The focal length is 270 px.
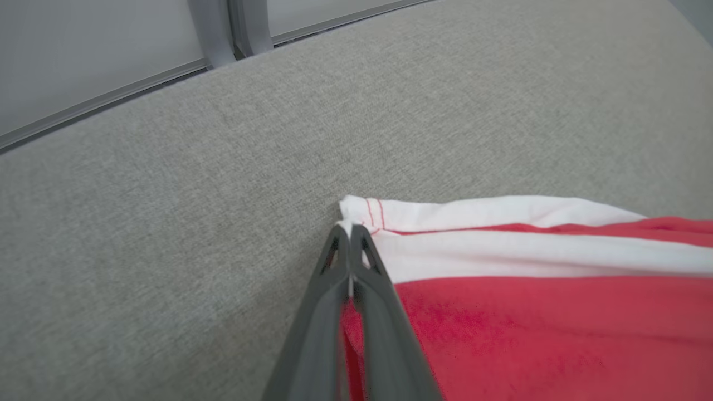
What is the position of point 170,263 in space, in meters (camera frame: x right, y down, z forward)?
(-0.065, 0.018, 0.092)

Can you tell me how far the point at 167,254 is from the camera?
0.305ft

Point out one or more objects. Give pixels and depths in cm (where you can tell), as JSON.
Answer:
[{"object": "white hem", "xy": [362, 214], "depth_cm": 11.5}, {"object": "metal post", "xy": [211, 28]}]

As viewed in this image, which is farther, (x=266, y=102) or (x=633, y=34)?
(x=633, y=34)

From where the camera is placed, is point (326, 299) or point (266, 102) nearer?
point (326, 299)

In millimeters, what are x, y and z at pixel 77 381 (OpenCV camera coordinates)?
(-85, 51, 76)

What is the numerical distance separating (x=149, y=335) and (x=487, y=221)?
13.8 centimetres

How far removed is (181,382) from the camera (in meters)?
0.08

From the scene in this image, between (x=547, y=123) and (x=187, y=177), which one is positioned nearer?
(x=187, y=177)

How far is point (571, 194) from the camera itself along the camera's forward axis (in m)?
0.15

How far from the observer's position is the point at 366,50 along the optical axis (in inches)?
6.07

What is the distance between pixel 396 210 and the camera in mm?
119

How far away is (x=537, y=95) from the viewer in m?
0.17

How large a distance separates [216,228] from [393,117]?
9.6cm

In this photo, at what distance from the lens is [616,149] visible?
182mm

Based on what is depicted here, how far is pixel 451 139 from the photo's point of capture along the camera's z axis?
141 millimetres

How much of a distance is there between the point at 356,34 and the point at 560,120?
0.459 feet

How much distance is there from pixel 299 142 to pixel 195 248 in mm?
59
